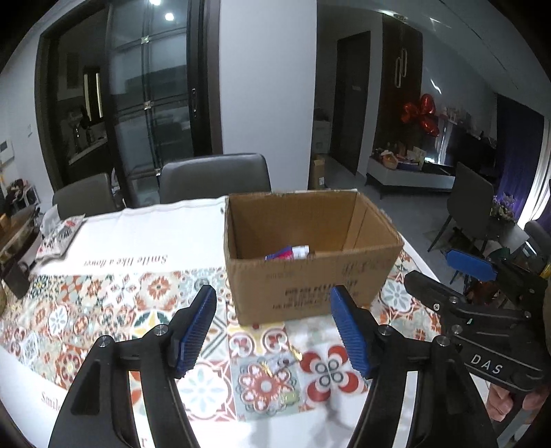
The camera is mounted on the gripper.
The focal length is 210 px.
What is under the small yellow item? A grey patterned square of cloth or paper is under the small yellow item.
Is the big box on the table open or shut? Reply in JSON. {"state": "open"}
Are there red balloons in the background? Yes, there are shiny red balloons in the background.
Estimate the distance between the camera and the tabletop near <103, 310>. 29.8 cm.
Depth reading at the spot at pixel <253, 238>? That's 37.8 cm.
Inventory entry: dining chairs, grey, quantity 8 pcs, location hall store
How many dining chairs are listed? The inventory lists 8 pcs of grey dining chairs.
